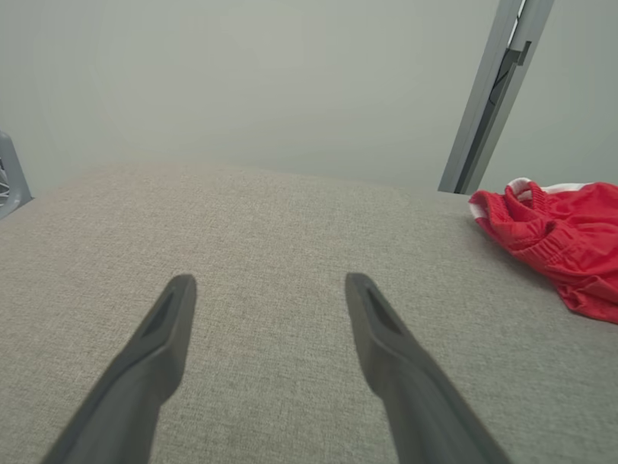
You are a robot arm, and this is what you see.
Question: Relative to the camera, is point (559, 336) nearer than point (605, 235)? (yes/no)
Answer: yes

Question: please estimate depth for point (485, 161)
Answer: ~27.6 in

Question: Quick one: depth of point (269, 197)?
Answer: ~14.7 in

Question: Depth of point (606, 126) from the viewer?
Answer: ~25.1 in

Question: Need to know if point (88, 361) is further from the camera than point (266, 206). (yes/no)
Answer: no

